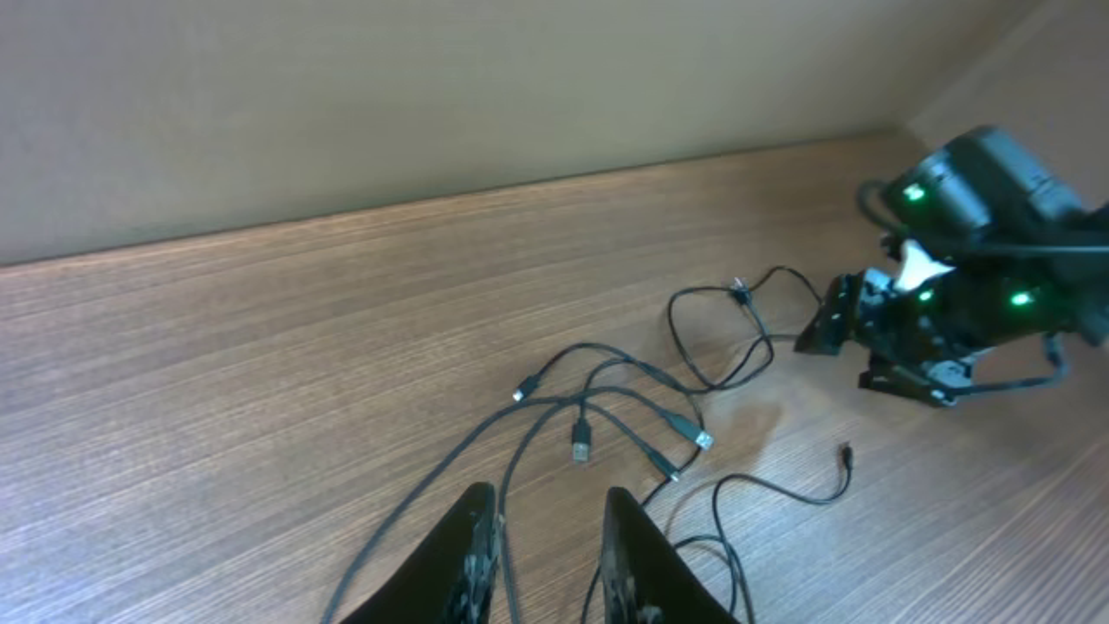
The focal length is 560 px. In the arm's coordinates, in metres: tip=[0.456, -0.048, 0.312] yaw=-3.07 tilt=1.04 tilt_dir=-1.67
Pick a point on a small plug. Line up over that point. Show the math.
Small plug: at (579, 434)
Spot straight below the gripper: (409, 620)
Gap right in the picture ≈ 0.117 m
Gap up in the picture ≈ 0.138 m
Picture right, in the arm's axes = (cos(yaw), sin(yaw)) = (cos(-3.07), sin(-3.07)) = (-0.997, -0.072)
Picture up, in the arm's axes = (-sin(yaw), cos(yaw)) = (0.072, -0.997)
Move = gap right × picture right + gap up × picture up = 0.117 × (-0.997, -0.072) + 0.138 × (0.072, -0.997) = (-0.107, -0.146) m
New position = tip + move = (0.456, -0.048) + (-0.107, -0.146) = (0.349, -0.194) m
Length of the move = √((-0.107)² + (-0.146)²) = 0.181 m
Lined up to begin with (within 0.02 m)? 0.181 ≥ 0.02, so no
